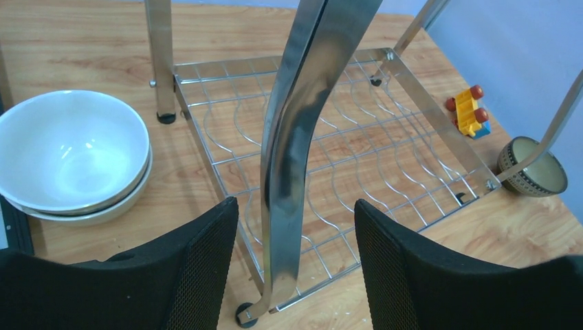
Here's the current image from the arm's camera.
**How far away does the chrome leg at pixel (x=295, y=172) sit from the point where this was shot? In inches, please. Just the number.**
5.0

